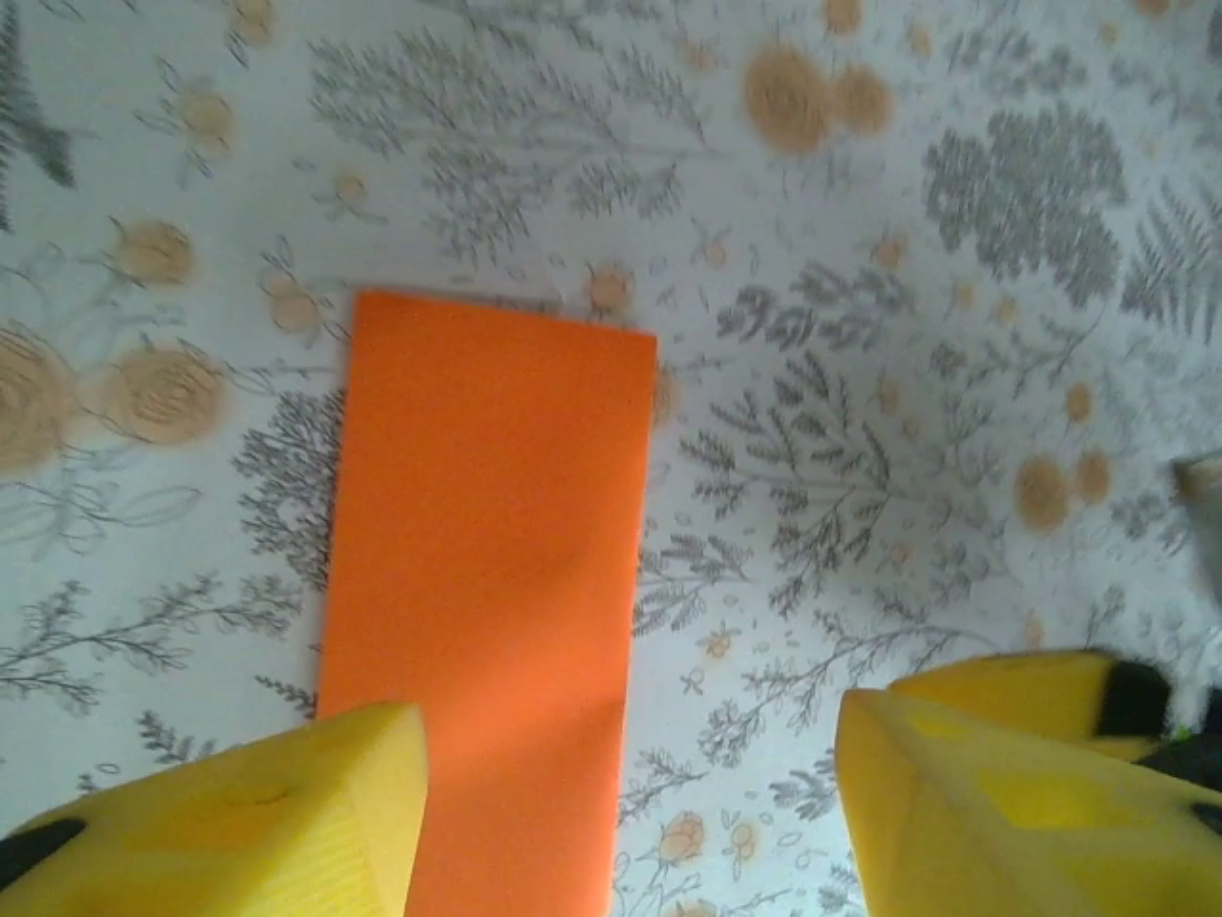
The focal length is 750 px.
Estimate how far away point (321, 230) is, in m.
0.225
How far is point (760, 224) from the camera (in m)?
0.295
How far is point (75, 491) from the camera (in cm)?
19.6
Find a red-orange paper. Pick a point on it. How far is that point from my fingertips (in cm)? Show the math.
Where the fingertips would meet: pixel (631, 732), depth ≈ 9.4 cm
Red-orange paper: pixel (499, 425), depth ≈ 23.9 cm
Ahead = object depth - fingertip depth = 23.9 - 9.4 = 14.5 cm
Right of the fingertips ≈ -4.0 cm
Down from the fingertips ≈ -4.5 cm
Distance = sqrt(ahead^2 + right^2 + down^2) = sqrt(14.5^2 + (-4.0)^2 + (-4.5)^2) = 15.7 cm
